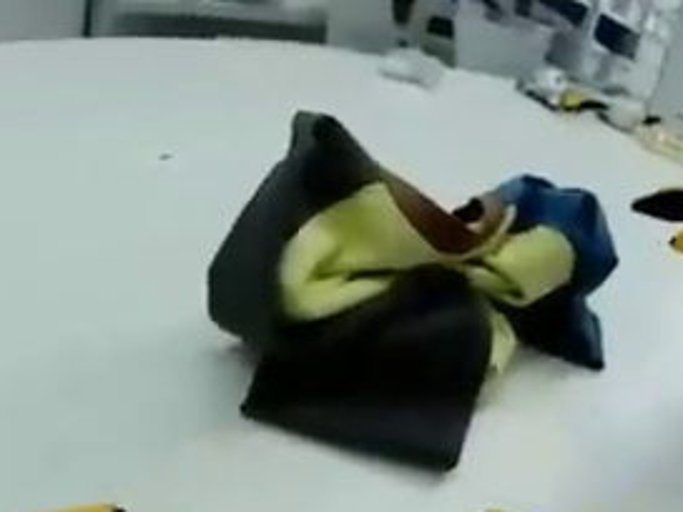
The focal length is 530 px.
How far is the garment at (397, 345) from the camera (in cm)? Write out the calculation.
True span ≈ 12.3 cm
Endpoints: (367, 451), (438, 208)
Apparent span = √((438 − 367)² + (451 − 208)²) = 253 px
Distance = focal length × true span / apparent span = 530 × 12.3 / 253 = 25.8 cm
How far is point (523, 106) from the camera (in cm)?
106.7
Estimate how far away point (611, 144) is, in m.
1.004
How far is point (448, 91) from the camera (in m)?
0.994
